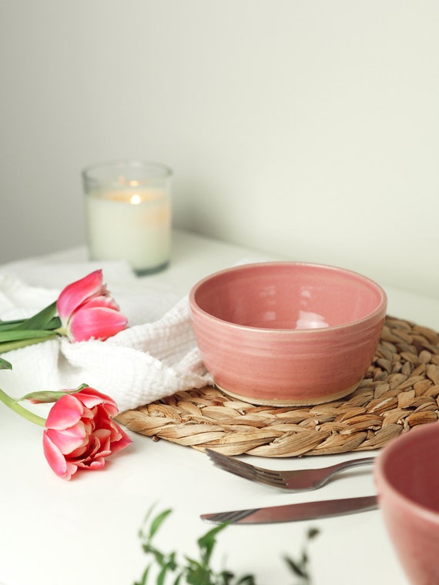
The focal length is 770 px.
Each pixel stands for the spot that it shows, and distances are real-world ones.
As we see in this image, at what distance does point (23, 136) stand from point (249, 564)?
115 centimetres

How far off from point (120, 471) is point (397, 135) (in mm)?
507

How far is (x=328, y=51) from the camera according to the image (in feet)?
2.89

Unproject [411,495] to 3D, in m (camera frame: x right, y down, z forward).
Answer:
(0.10, 0.11, 0.41)

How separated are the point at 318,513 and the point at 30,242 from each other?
113 cm

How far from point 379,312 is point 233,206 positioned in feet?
1.70

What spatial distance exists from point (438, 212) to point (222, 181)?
33 centimetres

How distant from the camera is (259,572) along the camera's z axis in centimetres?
44

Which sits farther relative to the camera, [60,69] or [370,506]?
[60,69]

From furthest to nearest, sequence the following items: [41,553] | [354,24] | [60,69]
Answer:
[60,69] → [354,24] → [41,553]

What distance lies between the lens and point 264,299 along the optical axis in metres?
0.71

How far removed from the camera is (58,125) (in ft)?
4.43

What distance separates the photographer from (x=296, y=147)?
96 centimetres

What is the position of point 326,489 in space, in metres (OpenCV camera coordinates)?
(0.07, 0.13, 0.52)

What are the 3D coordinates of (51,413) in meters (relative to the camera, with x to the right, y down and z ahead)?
(-0.12, 0.08, 0.53)

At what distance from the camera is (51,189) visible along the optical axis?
1413mm

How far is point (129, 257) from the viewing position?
965 millimetres

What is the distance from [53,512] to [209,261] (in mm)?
547

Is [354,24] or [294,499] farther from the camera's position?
[354,24]

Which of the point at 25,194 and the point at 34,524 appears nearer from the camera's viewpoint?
the point at 34,524

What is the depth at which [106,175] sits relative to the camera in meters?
1.04

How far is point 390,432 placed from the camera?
569 millimetres

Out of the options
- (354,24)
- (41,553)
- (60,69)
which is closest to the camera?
(41,553)
